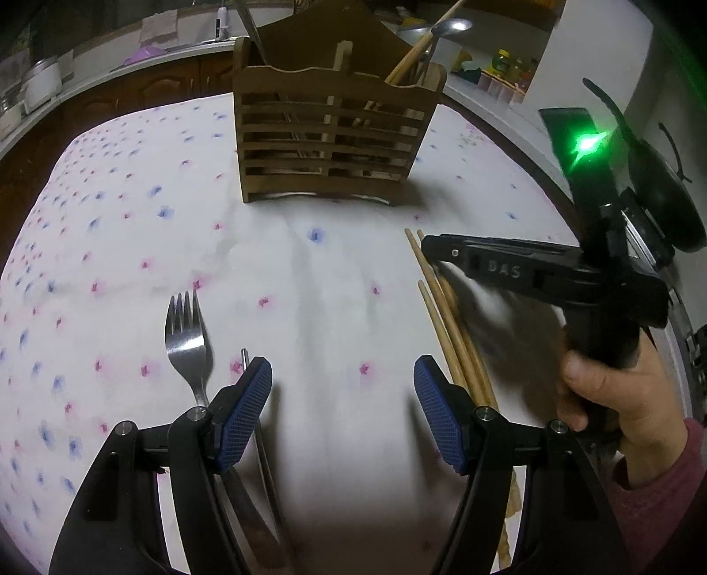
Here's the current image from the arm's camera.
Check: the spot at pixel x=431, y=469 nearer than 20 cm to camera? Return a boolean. True
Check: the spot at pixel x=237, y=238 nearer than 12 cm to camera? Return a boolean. False
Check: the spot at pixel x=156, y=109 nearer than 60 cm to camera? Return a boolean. True
